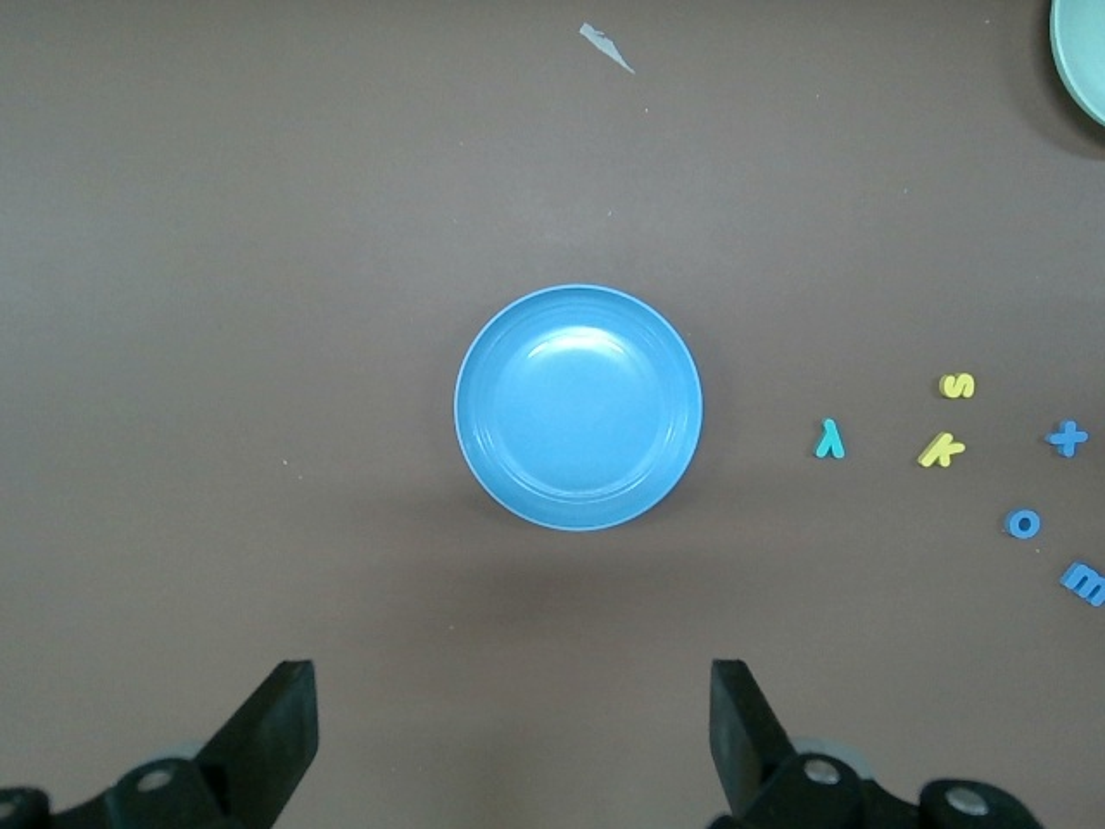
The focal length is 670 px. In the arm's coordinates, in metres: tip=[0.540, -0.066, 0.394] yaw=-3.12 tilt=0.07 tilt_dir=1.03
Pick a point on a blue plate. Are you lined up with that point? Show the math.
Blue plate: pixel (579, 410)
Where the gripper would land: (564, 425)
Offset right in the image: about 0.012 m
Offset up in the image: about 0.012 m
Image right, in the arm's axes = (cos(yaw), sin(yaw)) = (cos(-3.12), sin(-3.12)) = (-1.000, -0.022)
Image up, in the arm's axes = (-sin(yaw), cos(yaw)) = (0.022, -1.000)
Move = offset right * image right + offset up * image up = 0.012 * (-1.000, -0.022) + 0.012 * (0.022, -1.000) = (-0.012, -0.012) m
Goal = tip + move = (0.540, -0.066) + (-0.012, -0.012) = (0.528, -0.078) m
Length of the move = sqrt((-0.012)^2 + (-0.012)^2) = 0.017 m
Lined up (within 0.02 m)? 0.017 < 0.02, so yes
